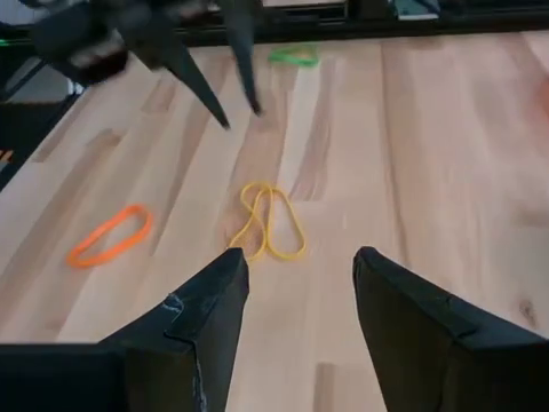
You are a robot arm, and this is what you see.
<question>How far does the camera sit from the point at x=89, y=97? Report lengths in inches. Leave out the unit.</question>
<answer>18.2</answer>
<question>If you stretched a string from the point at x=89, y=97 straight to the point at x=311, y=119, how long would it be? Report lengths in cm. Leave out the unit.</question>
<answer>28.7</answer>
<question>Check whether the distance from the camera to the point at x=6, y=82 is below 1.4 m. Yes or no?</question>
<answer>No</answer>
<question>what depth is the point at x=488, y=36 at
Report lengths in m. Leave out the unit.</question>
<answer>0.447</answer>
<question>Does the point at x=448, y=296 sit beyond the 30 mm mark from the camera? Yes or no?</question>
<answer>Yes</answer>
